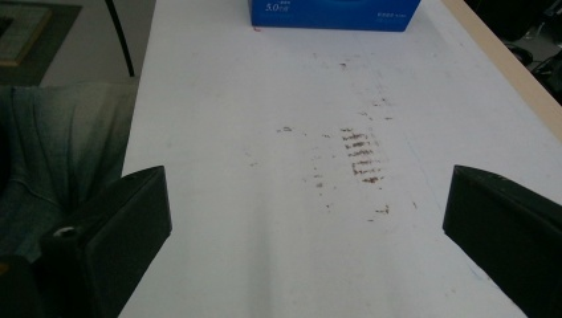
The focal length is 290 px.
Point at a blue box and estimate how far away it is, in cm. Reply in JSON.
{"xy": [334, 15], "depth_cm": 41.7}
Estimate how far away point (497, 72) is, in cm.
42.5
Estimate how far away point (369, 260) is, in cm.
24.5
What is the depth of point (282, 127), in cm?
31.7
